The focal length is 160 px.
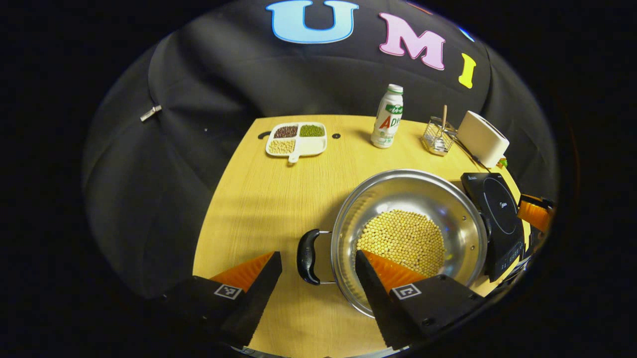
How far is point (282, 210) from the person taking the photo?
11.22 inches

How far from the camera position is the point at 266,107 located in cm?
53.2

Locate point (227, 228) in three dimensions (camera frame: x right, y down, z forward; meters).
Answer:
(-0.170, 0.100, 0.251)

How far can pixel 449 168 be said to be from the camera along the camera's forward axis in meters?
0.36

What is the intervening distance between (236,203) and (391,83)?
2.339 ft

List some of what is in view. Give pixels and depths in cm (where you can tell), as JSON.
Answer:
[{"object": "counter", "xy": [268, 199], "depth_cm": 30.2}, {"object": "induction cooktop", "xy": [497, 219]}]

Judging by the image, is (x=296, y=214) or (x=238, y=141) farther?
(x=238, y=141)

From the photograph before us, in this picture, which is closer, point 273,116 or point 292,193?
point 292,193

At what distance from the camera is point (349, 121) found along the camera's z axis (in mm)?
526

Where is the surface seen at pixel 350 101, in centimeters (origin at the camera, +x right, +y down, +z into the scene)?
(13.0, -36.8, 55.5)

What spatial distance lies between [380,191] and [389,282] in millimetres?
195

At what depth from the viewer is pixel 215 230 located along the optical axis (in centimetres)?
24.6

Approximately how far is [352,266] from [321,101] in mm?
610

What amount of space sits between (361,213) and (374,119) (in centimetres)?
46.8

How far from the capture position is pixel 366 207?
0.25 metres

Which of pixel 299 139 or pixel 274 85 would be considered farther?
pixel 274 85

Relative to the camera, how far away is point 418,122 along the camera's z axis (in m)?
0.55

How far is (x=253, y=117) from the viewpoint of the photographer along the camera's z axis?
0.55 m
